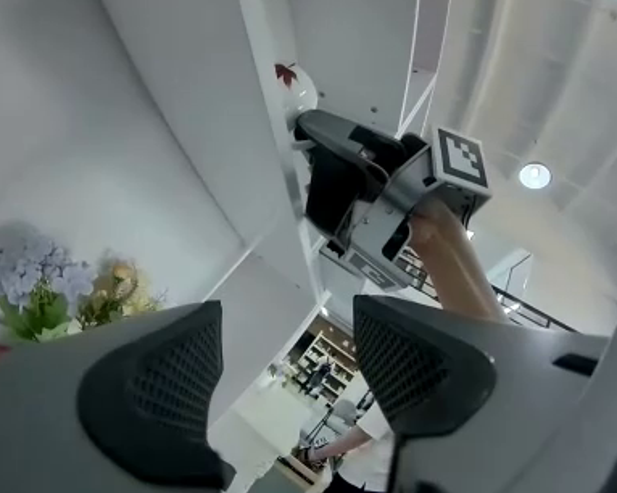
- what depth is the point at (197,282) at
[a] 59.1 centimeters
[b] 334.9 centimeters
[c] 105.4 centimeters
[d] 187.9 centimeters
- a
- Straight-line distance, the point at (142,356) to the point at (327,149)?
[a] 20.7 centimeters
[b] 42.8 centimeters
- a
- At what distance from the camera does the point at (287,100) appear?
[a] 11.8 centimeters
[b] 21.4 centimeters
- b
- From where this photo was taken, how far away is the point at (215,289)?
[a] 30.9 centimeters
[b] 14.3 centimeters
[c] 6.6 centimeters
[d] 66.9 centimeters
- d
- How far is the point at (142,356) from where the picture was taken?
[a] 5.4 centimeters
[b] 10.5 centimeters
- a
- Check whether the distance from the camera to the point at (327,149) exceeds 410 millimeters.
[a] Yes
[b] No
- b
